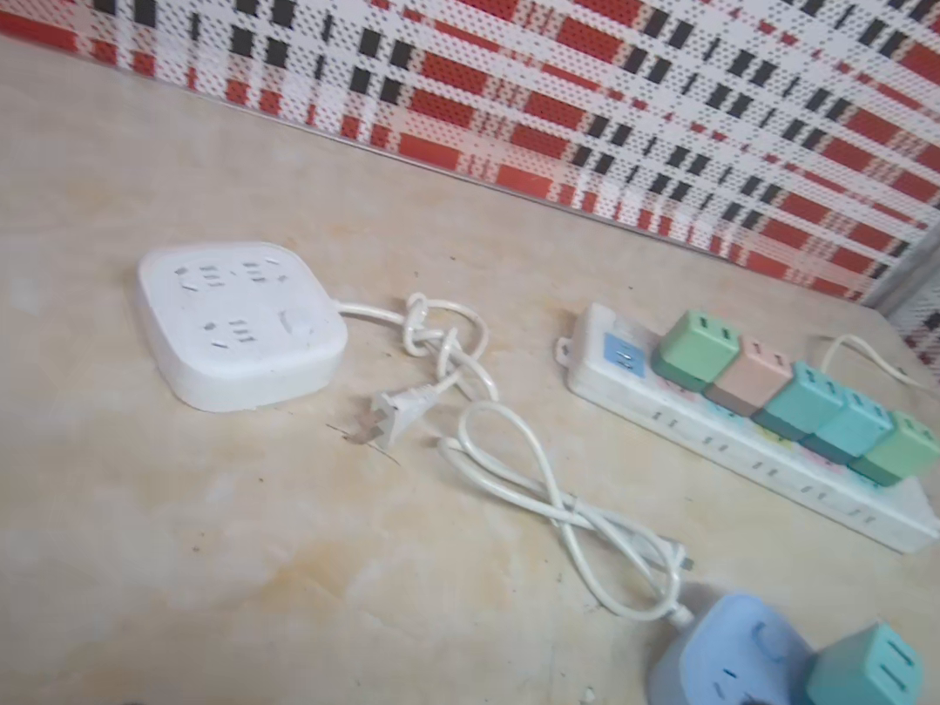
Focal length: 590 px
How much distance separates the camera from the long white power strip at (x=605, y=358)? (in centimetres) 42.3 cm.
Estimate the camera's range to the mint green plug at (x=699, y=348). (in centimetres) 40.9 cm.
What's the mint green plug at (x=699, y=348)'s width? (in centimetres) 4.6 cm.
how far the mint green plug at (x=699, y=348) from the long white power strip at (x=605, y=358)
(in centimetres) 6.2 cm.
